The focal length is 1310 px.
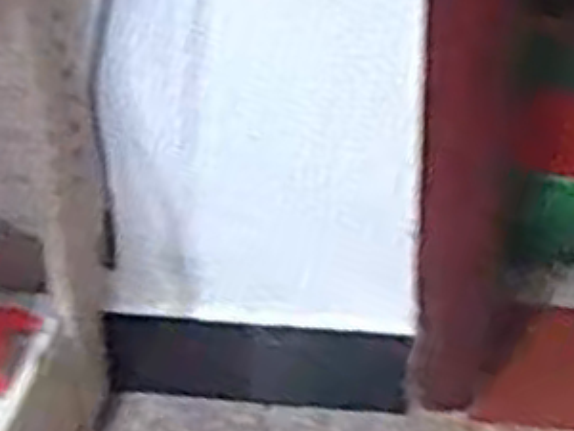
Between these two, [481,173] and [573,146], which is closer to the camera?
[481,173]

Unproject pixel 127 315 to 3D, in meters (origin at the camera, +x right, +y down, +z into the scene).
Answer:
(-0.176, 0.110, 1.432)

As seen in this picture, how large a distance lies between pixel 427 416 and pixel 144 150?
43.8 cm

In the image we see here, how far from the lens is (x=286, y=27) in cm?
128.9

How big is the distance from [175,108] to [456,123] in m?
0.28

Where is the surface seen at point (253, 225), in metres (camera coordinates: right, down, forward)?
(-0.036, 0.010, 1.402)

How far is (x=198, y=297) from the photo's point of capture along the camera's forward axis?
1.44 metres

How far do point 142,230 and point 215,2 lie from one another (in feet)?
0.88

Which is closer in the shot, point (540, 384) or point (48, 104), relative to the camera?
point (48, 104)

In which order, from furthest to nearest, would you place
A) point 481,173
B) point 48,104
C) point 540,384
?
point 540,384, point 481,173, point 48,104

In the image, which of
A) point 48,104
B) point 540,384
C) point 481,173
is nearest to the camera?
point 48,104

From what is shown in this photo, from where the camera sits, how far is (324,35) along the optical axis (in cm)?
129.4

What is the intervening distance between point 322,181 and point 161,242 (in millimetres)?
184

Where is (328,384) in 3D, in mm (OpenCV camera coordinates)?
(46, 190, 1482)

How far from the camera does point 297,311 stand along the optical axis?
1.45 metres

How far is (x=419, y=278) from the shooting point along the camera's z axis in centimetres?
140.6

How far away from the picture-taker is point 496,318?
1449 mm

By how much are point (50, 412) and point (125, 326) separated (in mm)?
175

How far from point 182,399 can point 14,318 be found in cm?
30.9

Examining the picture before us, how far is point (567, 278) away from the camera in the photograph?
1652 mm

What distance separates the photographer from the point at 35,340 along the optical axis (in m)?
1.30

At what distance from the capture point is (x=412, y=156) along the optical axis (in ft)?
4.43

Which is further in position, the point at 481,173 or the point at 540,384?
the point at 540,384
